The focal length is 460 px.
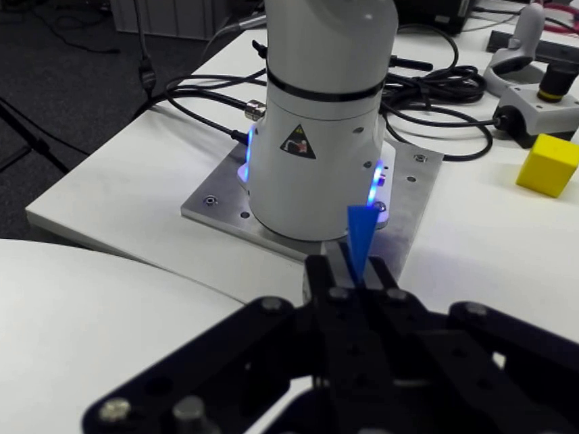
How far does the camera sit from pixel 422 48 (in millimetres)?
903

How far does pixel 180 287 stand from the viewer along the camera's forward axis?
1.499 ft

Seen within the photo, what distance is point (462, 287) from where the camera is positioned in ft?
1.607

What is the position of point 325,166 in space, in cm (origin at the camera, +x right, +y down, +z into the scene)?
(3.4, -4.8, 44.9)

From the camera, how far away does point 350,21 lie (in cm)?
36.3

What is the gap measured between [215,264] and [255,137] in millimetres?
142

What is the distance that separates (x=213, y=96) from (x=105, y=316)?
1.105 ft

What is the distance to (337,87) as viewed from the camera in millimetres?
395

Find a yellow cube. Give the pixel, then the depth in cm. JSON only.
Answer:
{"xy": [550, 165], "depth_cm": 58.6}

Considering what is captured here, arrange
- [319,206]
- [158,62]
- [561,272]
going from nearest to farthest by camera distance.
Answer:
[319,206]
[561,272]
[158,62]

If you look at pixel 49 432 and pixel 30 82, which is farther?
pixel 30 82

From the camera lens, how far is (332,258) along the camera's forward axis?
0.158 metres

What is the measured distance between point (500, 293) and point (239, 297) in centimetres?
26.4

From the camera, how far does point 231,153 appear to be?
60.7cm

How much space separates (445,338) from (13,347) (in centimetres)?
41.5

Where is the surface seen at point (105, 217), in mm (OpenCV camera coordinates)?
(-215, 1, 522)

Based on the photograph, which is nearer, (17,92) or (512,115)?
(512,115)

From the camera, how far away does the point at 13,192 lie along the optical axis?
5.217 feet

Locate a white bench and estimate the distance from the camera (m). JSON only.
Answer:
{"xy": [134, 181], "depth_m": 0.574}
